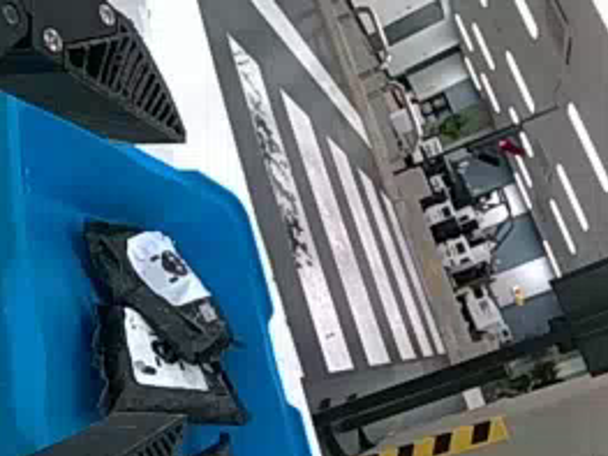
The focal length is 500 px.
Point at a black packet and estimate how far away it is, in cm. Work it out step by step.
Position in the image: (144, 278)
Edge pixels: (106, 223), (205, 359)
Apparent size = sqrt((205 - 106)^2 + (359 - 223)^2) = 168 px
Actual size ≈ 12.4 cm
Distance from the camera = focal length * actual size / apparent size = 500 * 12.4 / 168 = 36.9 cm
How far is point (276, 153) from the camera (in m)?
3.25
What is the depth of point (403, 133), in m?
8.09
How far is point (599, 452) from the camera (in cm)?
212.9
